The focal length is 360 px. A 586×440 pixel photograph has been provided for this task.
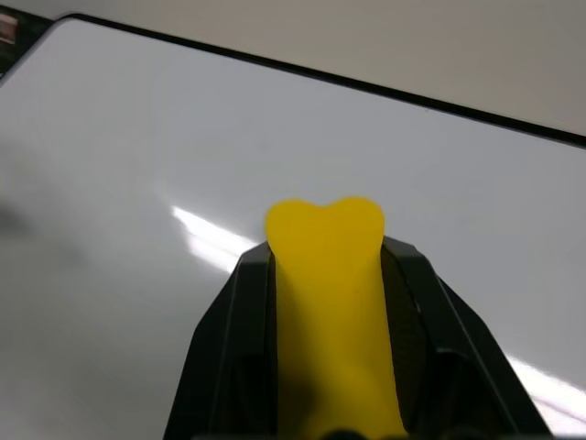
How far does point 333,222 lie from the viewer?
95 mm

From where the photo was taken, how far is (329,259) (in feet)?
0.298

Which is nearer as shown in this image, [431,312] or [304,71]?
[431,312]

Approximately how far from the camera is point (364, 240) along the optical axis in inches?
3.67

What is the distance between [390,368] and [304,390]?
0.79 inches

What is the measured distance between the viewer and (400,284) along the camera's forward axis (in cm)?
7.6

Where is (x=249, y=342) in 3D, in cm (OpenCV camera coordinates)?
(-0.7, 2.1, 6.3)

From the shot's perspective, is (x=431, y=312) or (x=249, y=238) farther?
(x=249, y=238)

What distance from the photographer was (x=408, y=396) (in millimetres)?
70

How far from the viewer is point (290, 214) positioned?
0.098 m

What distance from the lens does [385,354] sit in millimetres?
84

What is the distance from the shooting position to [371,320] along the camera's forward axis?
0.086m

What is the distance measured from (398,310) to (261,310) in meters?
0.030

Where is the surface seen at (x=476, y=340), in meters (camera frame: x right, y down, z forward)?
(0.033, 0.021, 0.063)

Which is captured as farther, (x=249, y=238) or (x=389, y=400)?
(x=249, y=238)

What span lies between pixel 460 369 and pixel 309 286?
3.8 centimetres

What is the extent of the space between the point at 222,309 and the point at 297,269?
25 mm

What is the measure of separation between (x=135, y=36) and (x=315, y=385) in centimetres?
17.1

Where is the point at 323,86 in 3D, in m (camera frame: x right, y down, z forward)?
(0.014, -0.051, 0.138)

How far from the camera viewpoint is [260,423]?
2.56 inches
